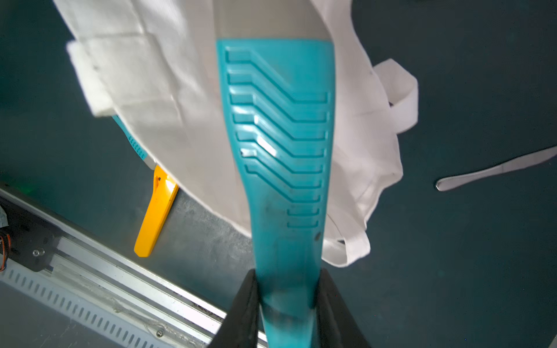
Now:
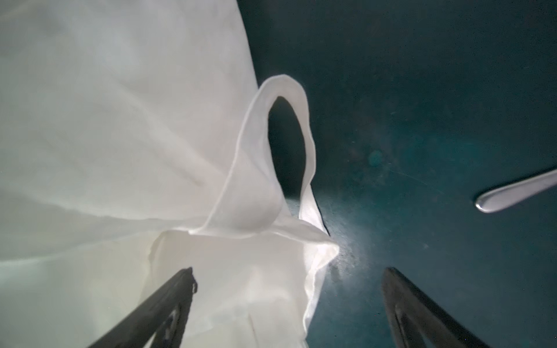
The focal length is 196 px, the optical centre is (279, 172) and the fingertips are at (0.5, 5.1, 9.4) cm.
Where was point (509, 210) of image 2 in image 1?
[452, 190]
